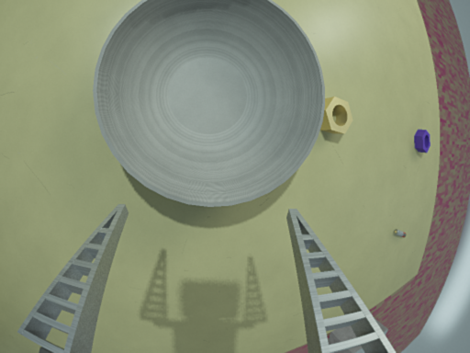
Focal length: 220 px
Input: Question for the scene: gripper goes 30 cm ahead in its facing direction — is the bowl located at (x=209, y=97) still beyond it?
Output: no
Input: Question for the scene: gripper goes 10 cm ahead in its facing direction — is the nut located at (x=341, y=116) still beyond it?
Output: yes
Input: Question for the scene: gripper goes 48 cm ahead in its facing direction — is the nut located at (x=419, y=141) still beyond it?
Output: no
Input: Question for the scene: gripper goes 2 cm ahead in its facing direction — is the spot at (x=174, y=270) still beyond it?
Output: yes
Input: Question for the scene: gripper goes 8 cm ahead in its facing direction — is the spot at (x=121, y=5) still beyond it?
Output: yes
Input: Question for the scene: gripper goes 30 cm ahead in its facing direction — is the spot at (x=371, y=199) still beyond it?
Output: no
